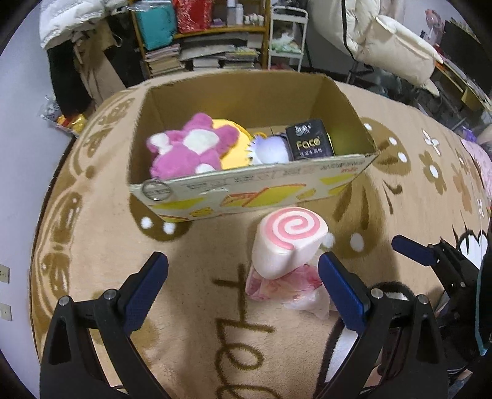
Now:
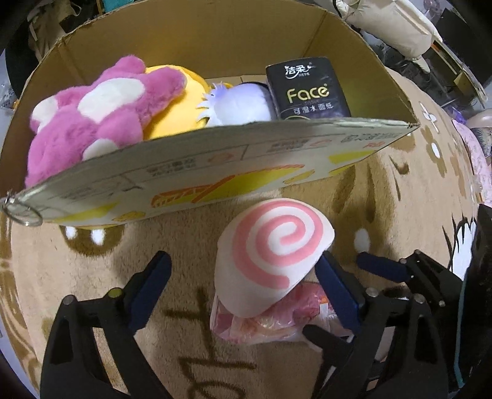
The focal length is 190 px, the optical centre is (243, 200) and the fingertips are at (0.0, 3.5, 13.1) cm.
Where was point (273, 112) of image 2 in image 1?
[290, 154]
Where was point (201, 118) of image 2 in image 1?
[248, 157]
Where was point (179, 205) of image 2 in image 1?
[234, 207]
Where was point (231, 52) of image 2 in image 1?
[263, 111]
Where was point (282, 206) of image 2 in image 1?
[294, 210]
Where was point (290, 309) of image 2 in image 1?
[300, 278]
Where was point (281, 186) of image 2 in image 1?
[296, 201]
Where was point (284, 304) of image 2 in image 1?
[296, 274]
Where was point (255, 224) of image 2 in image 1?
[278, 218]
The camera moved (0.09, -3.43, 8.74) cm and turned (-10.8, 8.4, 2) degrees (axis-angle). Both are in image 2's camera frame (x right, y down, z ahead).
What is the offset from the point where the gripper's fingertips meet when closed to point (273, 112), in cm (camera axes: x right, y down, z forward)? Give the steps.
In image 1: (290, 154)
Lens distortion: small
With the camera's turn undone = (290, 154) rotated by (10.8, -8.4, -2) degrees = (261, 114)
Disparity in x = 261 - 273 = -12 px
Pixels from centre = 261 - 243 = 18 px
Depth = (focal length * move right - pixels from centre * move ahead) / disparity = (190 * 0.09 - 18 * 8.74) / (-12) = (17.1 - 157.32) / (-12) = -140.22 / (-12) = 11.7 cm
Right of the camera ~ 2.0 cm
Down from the camera ~ -5.9 cm
From the fingertips = (right, down, depth) - fingertips = (2.0, -5.9, 11.7) - (0.0, 3.5, 13.1) = (2.0, -9.4, -1.4) cm
If I closed now, would that point be between the fingertips? no
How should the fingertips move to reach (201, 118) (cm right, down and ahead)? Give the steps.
In image 1: (248, 157)
Lens distortion: too large to triangulate
Estimated depth ~ 12.8 cm
Right of the camera ~ -3.1 cm
Down from the camera ~ -6.0 cm
From the fingertips = (right, down, depth) - fingertips = (-3.1, -6.0, 12.8) - (0.0, 3.5, 13.1) = (-3.1, -9.5, -0.3) cm
If I closed now, would that point be between the fingertips? no
